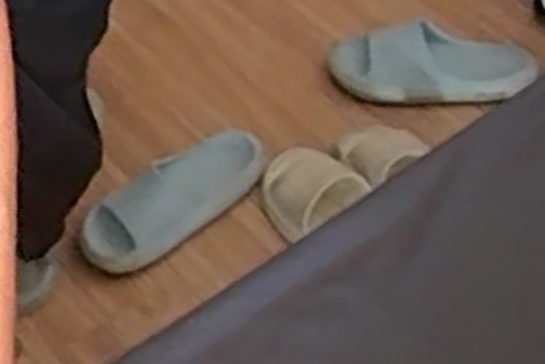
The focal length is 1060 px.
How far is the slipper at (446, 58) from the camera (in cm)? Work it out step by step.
Edge pixels: (326, 62), (536, 62)
Actual size parallel to the image plane: about 28.5 cm
Size in the image = 536 - 326 = 210 px
Depth = focal length * actual size / size in the image = 1060 * 28.5 / 210 = 143.9 cm
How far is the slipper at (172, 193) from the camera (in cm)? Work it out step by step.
Edge pixels: (88, 260), (257, 138)
Actual size parallel to the image plane: about 26.0 cm
Size in the image = sqrt((257 - 88)^2 + (260 - 138)^2) = 208 px
Depth = focal length * actual size / size in the image = 1060 * 26.0 / 208 = 132.5 cm
